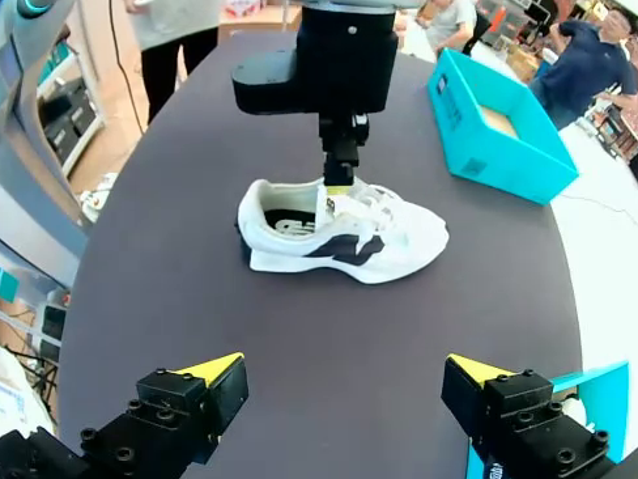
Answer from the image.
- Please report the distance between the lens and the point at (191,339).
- The distance between the lens and the point at (191,339) is 31.5 cm.
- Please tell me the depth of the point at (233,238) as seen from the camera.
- From where the picture was taken, the point at (233,238) is about 38.6 cm away.
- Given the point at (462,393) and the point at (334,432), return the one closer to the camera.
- Comparing the point at (462,393) with the point at (334,432), the nearer to the camera is the point at (462,393).
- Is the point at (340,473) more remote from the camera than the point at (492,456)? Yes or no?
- Yes
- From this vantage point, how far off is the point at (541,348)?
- The camera sees the point at (541,348) at a depth of 34.6 cm.
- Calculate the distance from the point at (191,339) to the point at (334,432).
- Measured point to point, the point at (191,339) and the point at (334,432) are 21.6 cm apart.
